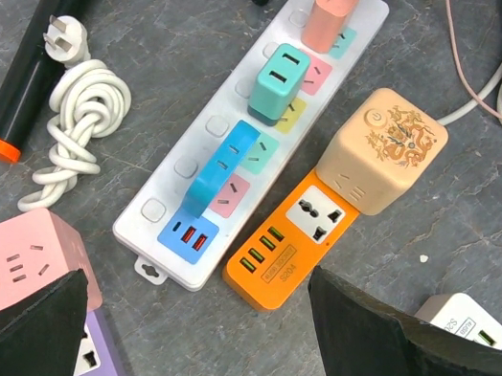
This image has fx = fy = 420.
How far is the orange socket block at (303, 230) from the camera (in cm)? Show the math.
True span: about 10.4 cm
Edges: (242, 296), (337, 194)
Apparent span = sqrt((337 - 242)^2 + (296 - 194)^2) = 139 px
Distance from the camera = focal length * true span / apparent span = 420 * 10.4 / 139 = 31.4 cm
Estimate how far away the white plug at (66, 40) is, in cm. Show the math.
True span: about 3.1 cm
Edges: (45, 44), (86, 37)
Apparent span = sqrt((86 - 45)^2 + (44 - 37)^2) = 42 px
Distance from the camera = focal length * true span / apparent span = 420 * 3.1 / 42 = 31.0 cm
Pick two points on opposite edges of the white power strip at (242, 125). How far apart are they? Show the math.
True span: about 7.8 cm
Edges: (209, 102), (289, 157)
Apparent span = sqrt((289 - 209)^2 + (157 - 102)^2) = 97 px
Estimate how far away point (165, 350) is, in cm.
31.2
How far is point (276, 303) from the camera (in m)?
0.292
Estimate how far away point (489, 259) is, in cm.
33.7
